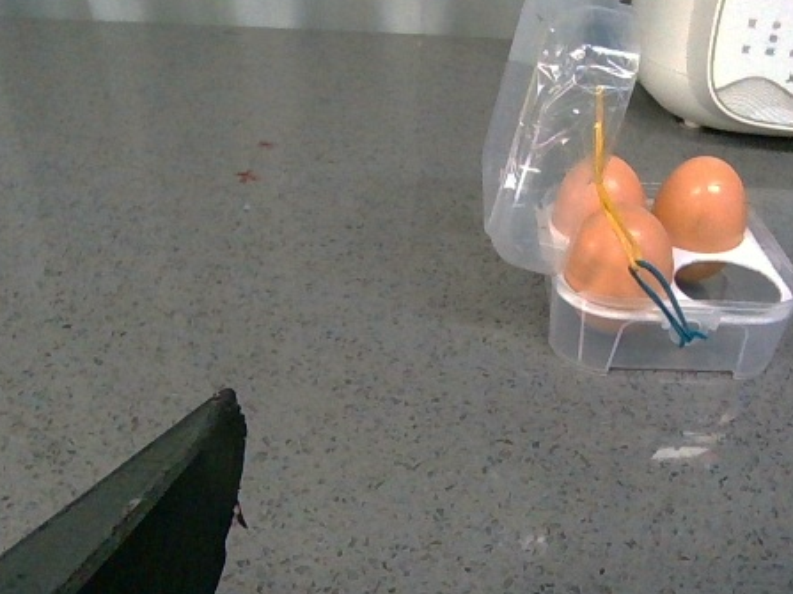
Does the TCP fall short of the egg near (579,199) after 10 inches along its heading?
Options: Yes | No
No
what's the side-to-side gap from the fingers to the egg near (579,199)
Options: 1.4 inches to the right | 1.4 inches to the left
1.4 inches to the right
